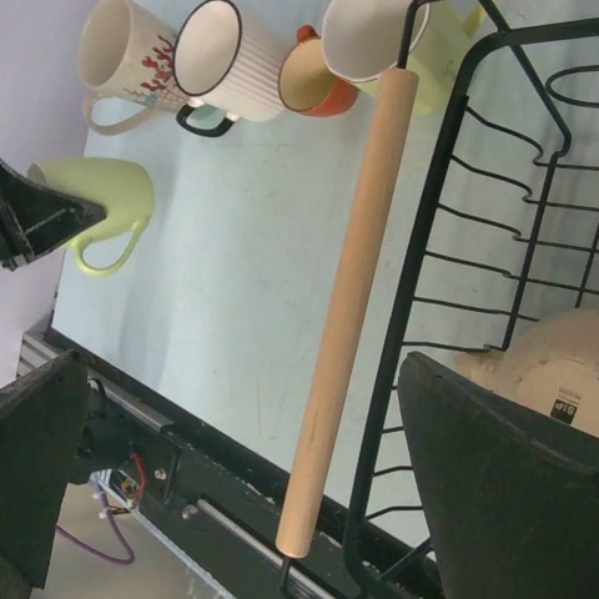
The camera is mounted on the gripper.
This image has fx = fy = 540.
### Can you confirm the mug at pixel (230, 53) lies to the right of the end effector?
no

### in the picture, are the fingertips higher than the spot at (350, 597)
yes

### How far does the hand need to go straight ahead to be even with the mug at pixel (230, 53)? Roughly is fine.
0.41 m

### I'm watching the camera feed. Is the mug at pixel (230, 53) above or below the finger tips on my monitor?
above

